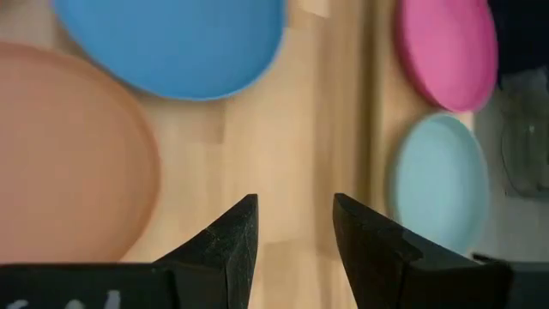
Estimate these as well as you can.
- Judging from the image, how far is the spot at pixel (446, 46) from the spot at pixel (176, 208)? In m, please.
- My estimate is 0.408 m.
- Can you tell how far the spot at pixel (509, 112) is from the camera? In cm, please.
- Looks like 217.4 cm.
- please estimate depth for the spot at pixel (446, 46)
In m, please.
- Estimated at 0.384 m.
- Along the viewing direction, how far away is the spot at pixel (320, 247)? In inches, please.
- Its depth is about 12.9 in.
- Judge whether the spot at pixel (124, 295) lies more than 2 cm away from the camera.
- yep
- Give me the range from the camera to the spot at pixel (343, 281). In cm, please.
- The camera is 34.1 cm from the spot at pixel (343, 281).
